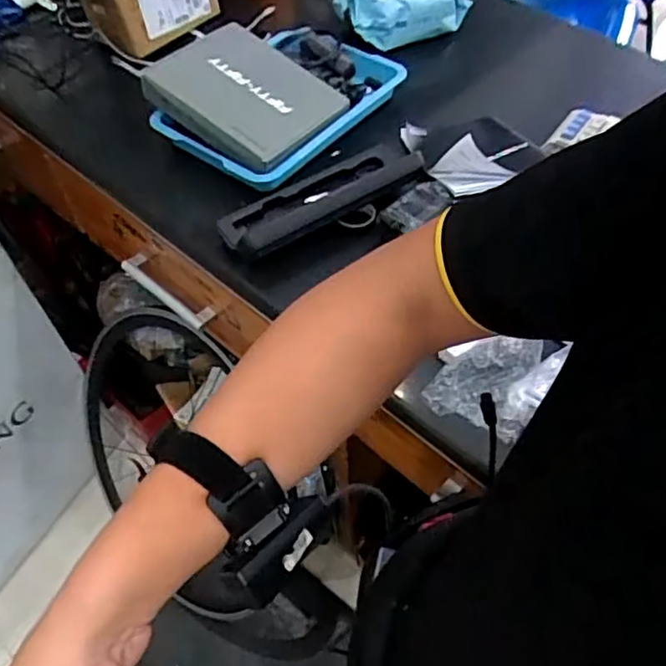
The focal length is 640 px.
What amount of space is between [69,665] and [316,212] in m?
0.58

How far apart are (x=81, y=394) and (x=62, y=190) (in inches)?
20.45

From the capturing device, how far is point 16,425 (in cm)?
131.8

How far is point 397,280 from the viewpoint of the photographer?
362mm

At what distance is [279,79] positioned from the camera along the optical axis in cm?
91.8

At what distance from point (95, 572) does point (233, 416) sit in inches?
3.87

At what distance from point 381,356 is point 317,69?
769 mm

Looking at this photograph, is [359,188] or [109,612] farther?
[359,188]

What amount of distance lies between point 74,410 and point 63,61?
0.71 metres

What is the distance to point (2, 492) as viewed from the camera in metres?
1.34

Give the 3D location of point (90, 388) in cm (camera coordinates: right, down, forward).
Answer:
(-54.2, 12.9, 147.1)

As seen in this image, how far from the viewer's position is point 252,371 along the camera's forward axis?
13.77 inches

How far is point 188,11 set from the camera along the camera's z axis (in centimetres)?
113.8

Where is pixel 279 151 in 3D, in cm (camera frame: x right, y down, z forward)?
(-6.8, -23.8, 85.7)

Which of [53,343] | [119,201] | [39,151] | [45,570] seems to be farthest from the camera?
[45,570]

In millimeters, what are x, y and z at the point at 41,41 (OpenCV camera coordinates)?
(-501, -502, 1162)

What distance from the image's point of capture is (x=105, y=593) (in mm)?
307

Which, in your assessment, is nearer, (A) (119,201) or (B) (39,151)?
(A) (119,201)

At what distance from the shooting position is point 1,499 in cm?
134.6

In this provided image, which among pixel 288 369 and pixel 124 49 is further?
pixel 124 49

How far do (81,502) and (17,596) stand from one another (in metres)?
0.23

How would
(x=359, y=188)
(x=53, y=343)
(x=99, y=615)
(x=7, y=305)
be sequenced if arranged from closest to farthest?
(x=99, y=615) < (x=359, y=188) < (x=7, y=305) < (x=53, y=343)

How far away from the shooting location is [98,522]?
158.1 centimetres
